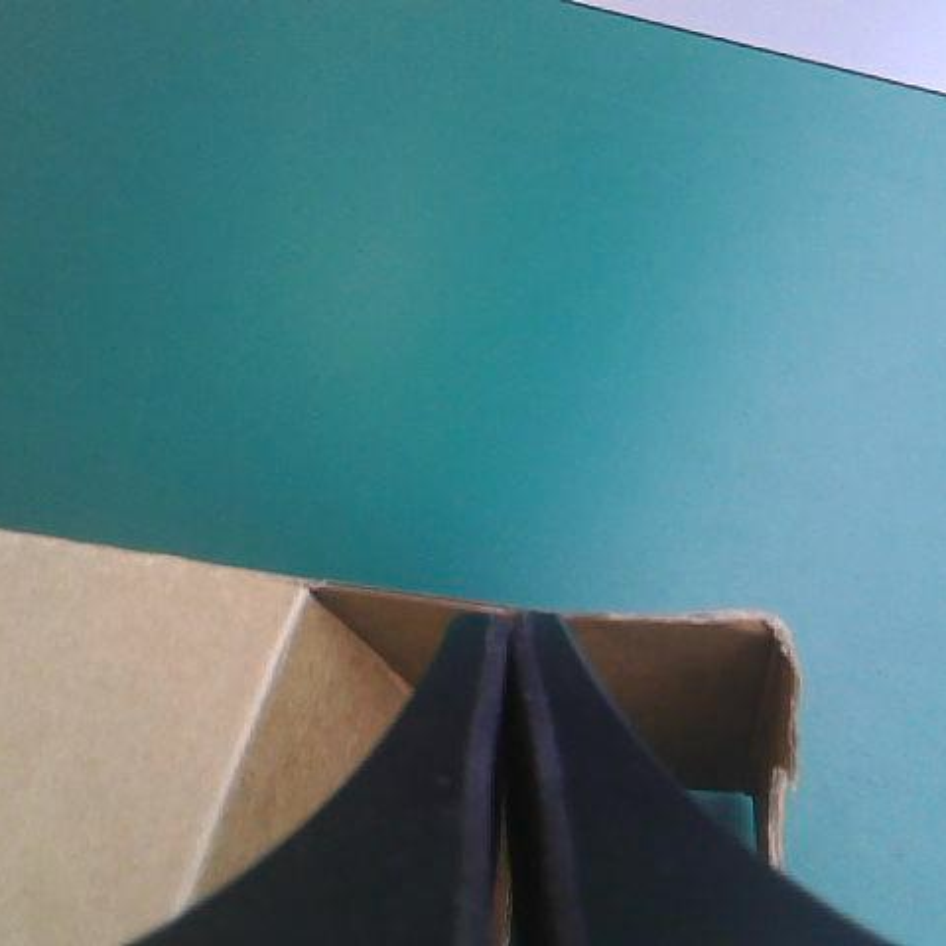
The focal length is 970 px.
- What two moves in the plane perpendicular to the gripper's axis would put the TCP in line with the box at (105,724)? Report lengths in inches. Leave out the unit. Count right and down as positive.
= [-3, 2]
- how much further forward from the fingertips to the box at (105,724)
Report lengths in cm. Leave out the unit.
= 6
